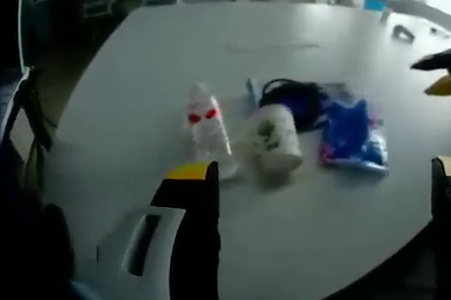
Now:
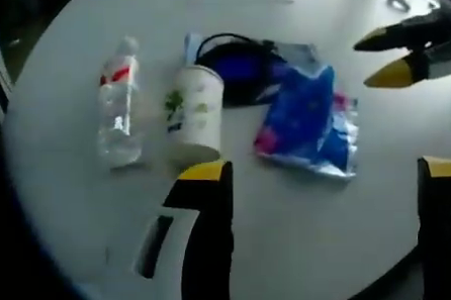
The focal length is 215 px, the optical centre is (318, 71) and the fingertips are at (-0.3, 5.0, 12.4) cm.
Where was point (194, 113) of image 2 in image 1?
[287, 135]
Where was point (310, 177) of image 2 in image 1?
[358, 172]
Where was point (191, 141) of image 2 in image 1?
[289, 153]
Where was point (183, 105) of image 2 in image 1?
[276, 131]
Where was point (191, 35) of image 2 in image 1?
[252, 81]
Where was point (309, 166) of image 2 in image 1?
[359, 164]
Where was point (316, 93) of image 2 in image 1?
[355, 118]
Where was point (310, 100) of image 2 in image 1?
[353, 123]
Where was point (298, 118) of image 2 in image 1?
[346, 135]
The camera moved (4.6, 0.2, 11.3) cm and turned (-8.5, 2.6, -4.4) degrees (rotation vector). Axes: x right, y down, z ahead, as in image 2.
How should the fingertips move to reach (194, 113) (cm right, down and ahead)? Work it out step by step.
In image 1: (287, 135)
Lens distortion: too large to triangulate
Depth: about 15.5 cm
Right of the camera: about -10.3 cm
Down from the camera: about 3.5 cm
From the fingertips = (right, down, depth) - fingertips = (-10.3, 3.5, 15.5) - (-0.3, 5.0, 12.4) = (-10.0, -1.5, 3.1) cm
Would the fingertips close on that exact spot? no
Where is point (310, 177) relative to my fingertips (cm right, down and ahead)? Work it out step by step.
In image 1: (358, 172)
Lens distortion: too large to triangulate
Depth: about 20.2 cm
Right of the camera: about -0.8 cm
Down from the camera: about 10.8 cm
From the fingertips = (right, down, depth) - fingertips = (-0.8, 10.8, 20.2) - (-0.3, 5.0, 12.4) = (-0.5, 5.8, 7.8) cm
Would the fingertips close on that exact spot? no
